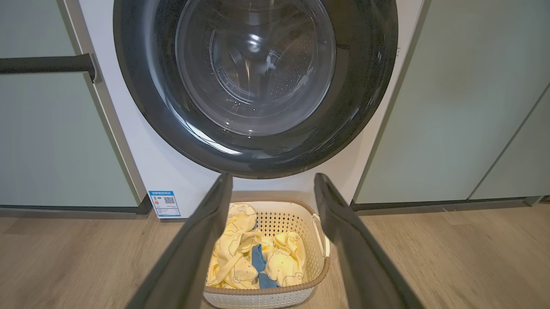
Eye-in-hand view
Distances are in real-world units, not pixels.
how far is it pixel <315, 256> to pixel <281, 127>
Answer: around 29.7 centimetres
how far is it pixel <264, 120> to pixel <358, 119>
Answer: around 19.4 centimetres
how far is it pixel <137, 245> to pixel <508, 206>
Answer: around 133.5 centimetres
What's the depth to pixel <281, 127>?
Answer: around 46.0 centimetres
